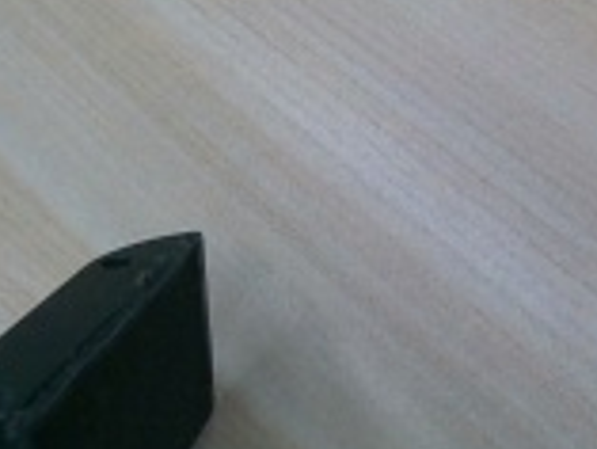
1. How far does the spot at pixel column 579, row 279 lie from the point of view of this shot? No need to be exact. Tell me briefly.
Somewhere near 10 centimetres.
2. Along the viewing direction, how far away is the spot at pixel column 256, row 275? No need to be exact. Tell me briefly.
11 centimetres, roughly.
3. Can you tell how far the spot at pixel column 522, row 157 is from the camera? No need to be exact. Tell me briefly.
11 centimetres or so.
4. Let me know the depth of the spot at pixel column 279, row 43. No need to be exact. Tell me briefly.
13 centimetres or so.
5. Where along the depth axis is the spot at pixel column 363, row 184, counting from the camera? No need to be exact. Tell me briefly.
12 centimetres.
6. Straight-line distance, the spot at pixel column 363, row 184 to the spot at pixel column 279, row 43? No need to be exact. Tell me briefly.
Close to 3 centimetres.
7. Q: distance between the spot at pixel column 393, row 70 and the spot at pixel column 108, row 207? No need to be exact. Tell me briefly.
Somewhere around 5 centimetres.
